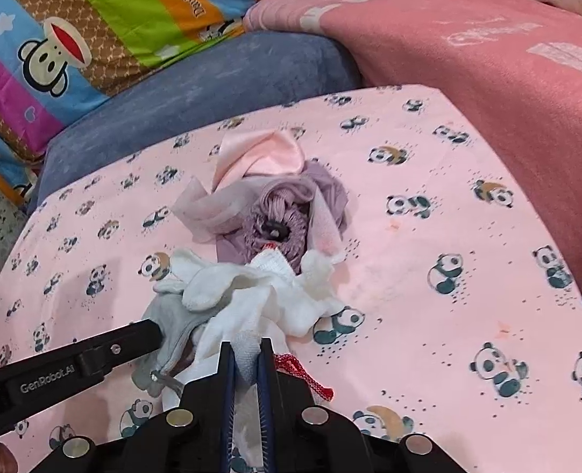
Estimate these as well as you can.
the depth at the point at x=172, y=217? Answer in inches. The depth of the point at x=172, y=217 is 12.2 in.
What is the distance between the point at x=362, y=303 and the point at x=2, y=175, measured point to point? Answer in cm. The straight-line distance between the point at x=362, y=303 and the point at x=2, y=175 is 98.4 cm.
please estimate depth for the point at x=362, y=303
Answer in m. In camera coordinates, the point at x=362, y=303 has a depth of 0.201 m.
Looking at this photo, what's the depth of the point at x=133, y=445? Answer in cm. From where the picture was taken, the point at x=133, y=445 is about 5.9 cm away.
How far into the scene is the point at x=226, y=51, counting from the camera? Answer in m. From the viewpoint of this photo, the point at x=226, y=51 is 0.766 m away.
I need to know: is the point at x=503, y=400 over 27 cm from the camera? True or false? False
